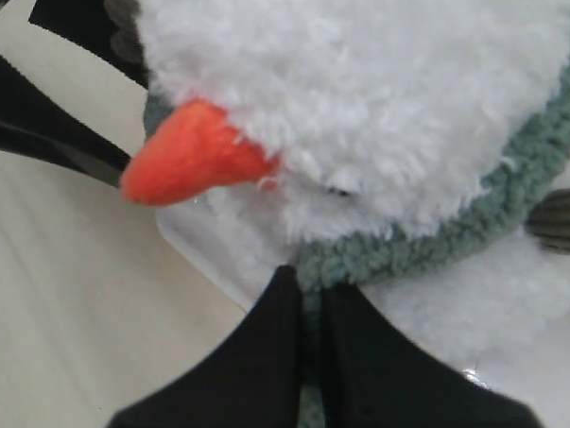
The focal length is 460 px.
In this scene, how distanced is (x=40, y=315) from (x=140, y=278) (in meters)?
0.062

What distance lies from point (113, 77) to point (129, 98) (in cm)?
2.9

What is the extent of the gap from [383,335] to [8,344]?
262 millimetres

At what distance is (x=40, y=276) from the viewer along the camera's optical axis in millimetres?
286

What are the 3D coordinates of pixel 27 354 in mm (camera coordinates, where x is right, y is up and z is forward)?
(-142, -77, 266)

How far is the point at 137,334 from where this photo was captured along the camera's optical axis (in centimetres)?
25.5

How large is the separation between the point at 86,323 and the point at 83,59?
214mm

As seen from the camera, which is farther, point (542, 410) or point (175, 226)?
point (175, 226)

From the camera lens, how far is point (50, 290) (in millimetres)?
280

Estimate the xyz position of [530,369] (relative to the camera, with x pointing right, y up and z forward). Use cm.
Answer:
(10.6, -6.7, 20.4)

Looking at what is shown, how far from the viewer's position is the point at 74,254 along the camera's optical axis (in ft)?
0.945

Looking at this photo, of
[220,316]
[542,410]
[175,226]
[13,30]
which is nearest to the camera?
[542,410]

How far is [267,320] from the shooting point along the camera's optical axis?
8.8cm

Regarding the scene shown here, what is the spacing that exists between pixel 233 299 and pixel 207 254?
1.20 inches

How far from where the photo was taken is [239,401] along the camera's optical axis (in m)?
0.060

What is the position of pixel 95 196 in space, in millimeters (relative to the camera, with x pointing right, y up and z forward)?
(-122, 12, 304)

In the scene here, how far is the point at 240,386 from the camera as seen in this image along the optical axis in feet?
0.213

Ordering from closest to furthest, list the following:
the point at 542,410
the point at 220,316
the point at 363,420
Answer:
the point at 363,420 → the point at 542,410 → the point at 220,316

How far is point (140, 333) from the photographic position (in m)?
0.255

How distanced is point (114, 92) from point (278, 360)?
0.315 metres

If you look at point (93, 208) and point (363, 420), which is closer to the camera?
point (363, 420)

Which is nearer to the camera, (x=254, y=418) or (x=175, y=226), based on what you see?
(x=254, y=418)

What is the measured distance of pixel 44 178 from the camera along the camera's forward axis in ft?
1.054
